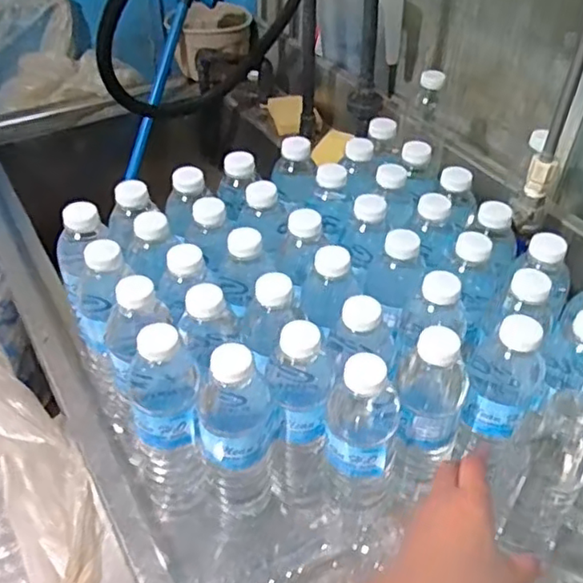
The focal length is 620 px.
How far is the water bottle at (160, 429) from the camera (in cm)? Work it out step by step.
Opposite edges: (161, 322), (169, 513)
Actual size: about 16.7 cm
Size in pixels = sqrt((169 - 161)^2 + (513 - 322)^2) = 191 px
Distance = focal length * actual size / size in pixels = 620 * 16.7 / 191 = 54.2 cm
